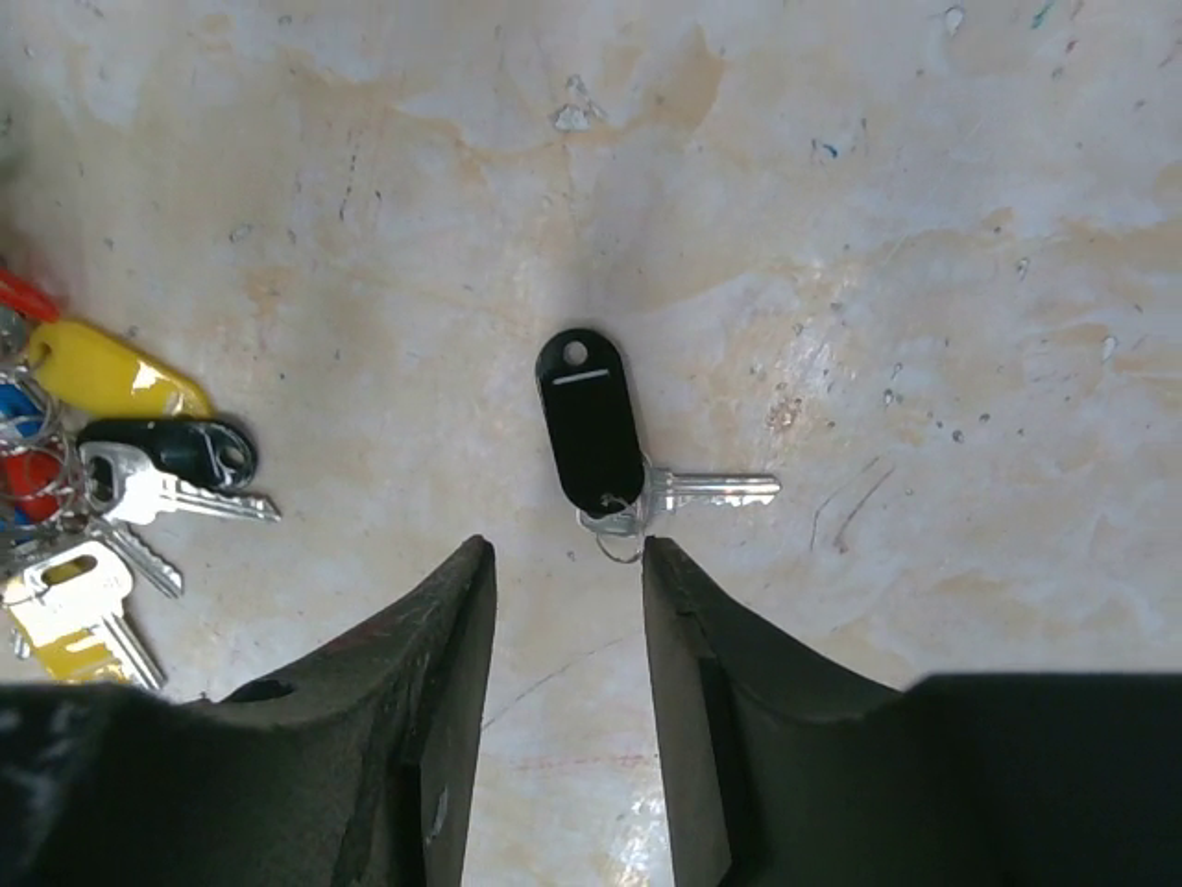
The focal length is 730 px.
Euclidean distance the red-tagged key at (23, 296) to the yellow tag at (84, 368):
0.021 metres
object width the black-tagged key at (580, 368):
0.022 metres
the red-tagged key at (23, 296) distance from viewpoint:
0.180 metres
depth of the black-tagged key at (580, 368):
0.181 metres
